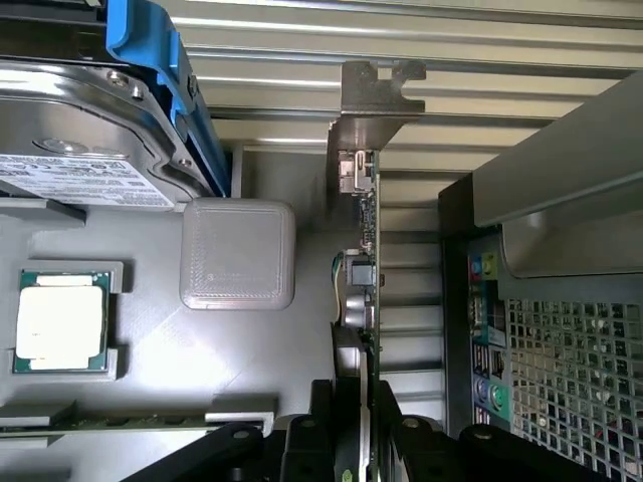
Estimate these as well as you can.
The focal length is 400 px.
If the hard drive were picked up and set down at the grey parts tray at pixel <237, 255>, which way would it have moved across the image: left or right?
right
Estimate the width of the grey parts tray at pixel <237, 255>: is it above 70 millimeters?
no
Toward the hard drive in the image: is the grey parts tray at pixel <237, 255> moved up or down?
up
